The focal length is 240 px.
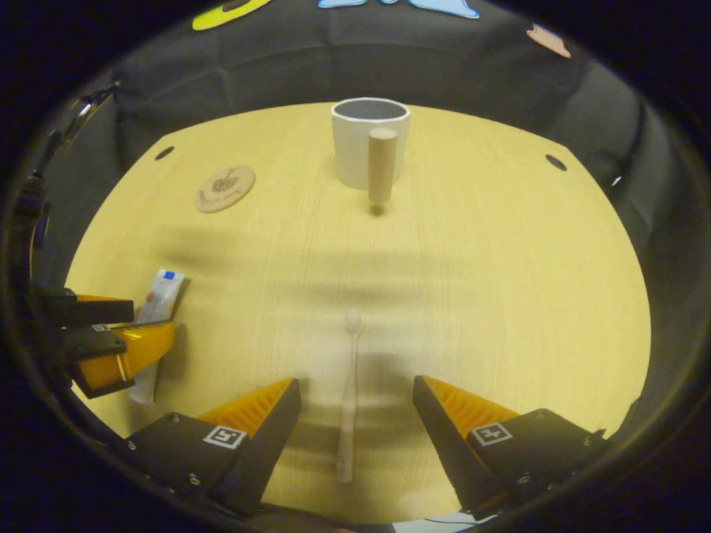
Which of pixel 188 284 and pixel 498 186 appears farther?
pixel 498 186

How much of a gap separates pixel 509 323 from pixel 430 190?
194 millimetres

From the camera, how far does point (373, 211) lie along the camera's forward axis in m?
0.251

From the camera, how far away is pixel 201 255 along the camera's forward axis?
22.7 cm

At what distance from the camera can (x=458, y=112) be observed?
464 mm

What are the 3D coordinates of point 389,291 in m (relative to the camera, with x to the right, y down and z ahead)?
(0.030, 0.025, 0.207)

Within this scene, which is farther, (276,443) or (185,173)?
(185,173)

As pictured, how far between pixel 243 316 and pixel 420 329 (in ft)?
0.520

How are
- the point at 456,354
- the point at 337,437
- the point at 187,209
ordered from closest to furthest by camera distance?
the point at 337,437 < the point at 456,354 < the point at 187,209

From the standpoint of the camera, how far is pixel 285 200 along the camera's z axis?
26.1 cm

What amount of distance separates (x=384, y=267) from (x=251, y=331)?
0.453 ft

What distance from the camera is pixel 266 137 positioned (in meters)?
0.339

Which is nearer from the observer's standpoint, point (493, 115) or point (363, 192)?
point (363, 192)

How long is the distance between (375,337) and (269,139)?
1.258ft

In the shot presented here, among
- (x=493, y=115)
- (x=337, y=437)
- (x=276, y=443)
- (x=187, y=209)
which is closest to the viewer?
(x=276, y=443)

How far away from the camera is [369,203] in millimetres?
257

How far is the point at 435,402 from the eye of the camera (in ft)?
0.349

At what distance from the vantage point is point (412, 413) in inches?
6.09

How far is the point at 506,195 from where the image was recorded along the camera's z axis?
0.270m

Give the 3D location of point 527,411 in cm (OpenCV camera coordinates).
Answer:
(16.8, 15.9, 14.2)

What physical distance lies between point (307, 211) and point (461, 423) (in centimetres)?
25.2

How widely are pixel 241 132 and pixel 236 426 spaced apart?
0.506m

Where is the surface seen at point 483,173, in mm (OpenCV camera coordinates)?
(188, -158, 291)
